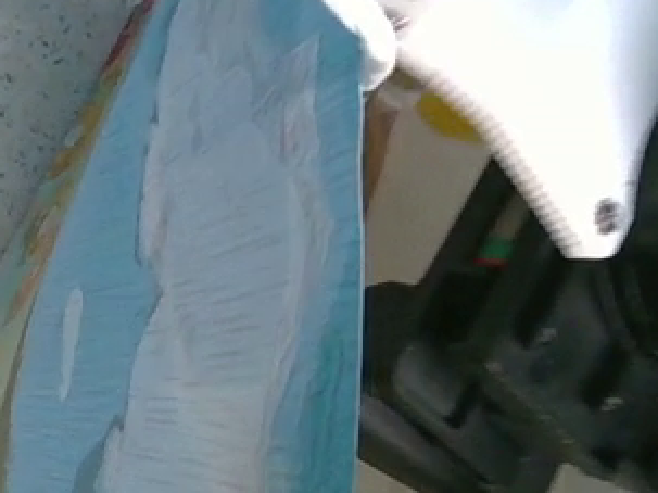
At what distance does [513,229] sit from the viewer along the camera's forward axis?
15.2 cm

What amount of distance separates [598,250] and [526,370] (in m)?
0.023

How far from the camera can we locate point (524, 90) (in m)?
0.132

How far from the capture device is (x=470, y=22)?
0.414ft

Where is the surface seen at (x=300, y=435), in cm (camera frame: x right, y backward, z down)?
(-0.3, -8.5, 1.9)

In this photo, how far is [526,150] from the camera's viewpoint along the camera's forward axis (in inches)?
5.25

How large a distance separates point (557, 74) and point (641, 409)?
2.62 inches

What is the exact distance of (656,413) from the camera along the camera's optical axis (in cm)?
16.4

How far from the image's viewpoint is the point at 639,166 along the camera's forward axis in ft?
0.481

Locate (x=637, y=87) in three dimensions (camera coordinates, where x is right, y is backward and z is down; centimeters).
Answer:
(5.2, -14.6, -2.7)

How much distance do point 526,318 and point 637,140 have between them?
1.41 inches

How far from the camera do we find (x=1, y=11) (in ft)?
1.066

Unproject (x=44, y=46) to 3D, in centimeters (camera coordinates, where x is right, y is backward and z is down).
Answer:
(-11.5, -33.5, -8.1)

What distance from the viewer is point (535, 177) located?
0.135 metres

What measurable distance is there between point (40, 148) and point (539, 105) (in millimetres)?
249

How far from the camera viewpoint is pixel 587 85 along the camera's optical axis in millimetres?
140
